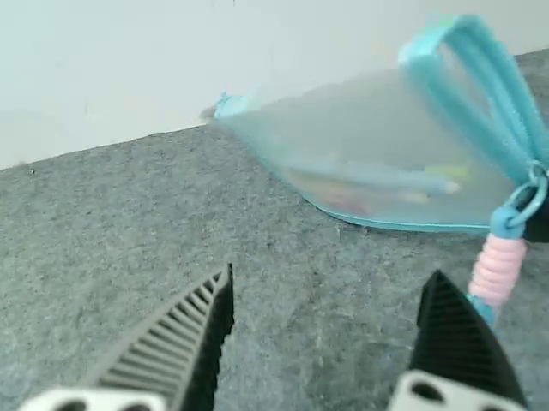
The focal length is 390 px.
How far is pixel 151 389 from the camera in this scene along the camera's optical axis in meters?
0.078

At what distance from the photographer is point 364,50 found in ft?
1.563

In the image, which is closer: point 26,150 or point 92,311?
point 92,311

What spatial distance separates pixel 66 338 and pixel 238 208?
0.175m

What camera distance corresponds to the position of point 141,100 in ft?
1.550

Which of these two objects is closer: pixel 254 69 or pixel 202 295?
pixel 202 295

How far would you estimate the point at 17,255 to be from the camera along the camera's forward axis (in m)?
0.370

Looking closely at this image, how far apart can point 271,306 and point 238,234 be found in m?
0.083

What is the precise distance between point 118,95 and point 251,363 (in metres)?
0.359

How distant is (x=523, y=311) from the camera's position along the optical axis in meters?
0.249

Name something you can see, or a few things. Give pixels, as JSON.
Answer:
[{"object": "translucent blue pouch showed stationery", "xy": [377, 184]}]

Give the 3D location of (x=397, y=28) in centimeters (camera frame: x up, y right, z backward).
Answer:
(21.2, 14.9, -46.3)

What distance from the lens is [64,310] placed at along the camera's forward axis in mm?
313

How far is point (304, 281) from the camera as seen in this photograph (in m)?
0.295

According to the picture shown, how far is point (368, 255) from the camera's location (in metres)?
0.302

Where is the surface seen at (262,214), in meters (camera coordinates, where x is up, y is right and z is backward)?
(-0.007, -0.010, -0.357)

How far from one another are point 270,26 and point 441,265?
31.8 centimetres

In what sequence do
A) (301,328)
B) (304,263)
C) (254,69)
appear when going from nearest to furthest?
(301,328) < (304,263) < (254,69)
